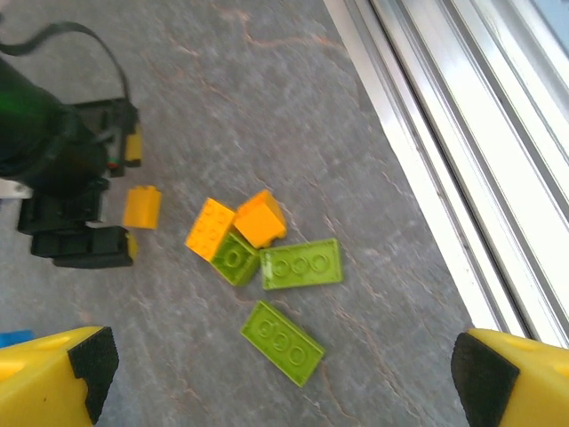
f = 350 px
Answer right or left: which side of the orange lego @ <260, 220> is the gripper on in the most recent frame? Right
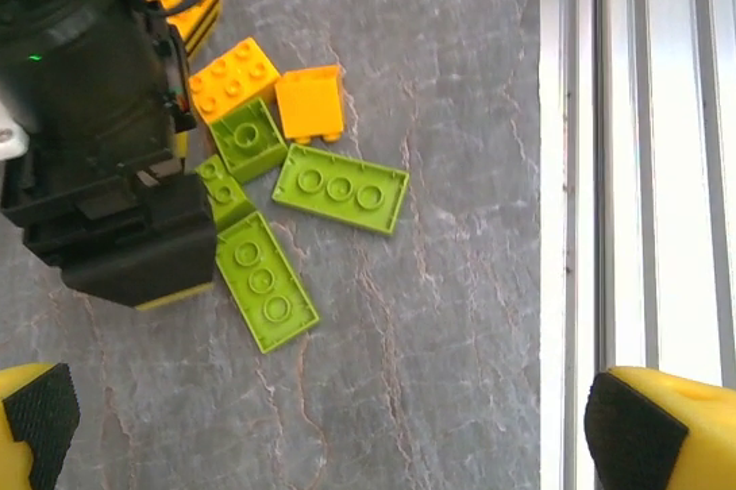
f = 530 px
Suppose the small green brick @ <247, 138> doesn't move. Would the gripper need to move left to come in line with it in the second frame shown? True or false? True
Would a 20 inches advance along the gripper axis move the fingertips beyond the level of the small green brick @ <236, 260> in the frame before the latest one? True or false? True
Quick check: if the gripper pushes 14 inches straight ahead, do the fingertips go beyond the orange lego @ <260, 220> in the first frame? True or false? True
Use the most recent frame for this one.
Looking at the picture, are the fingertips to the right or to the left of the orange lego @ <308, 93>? Right
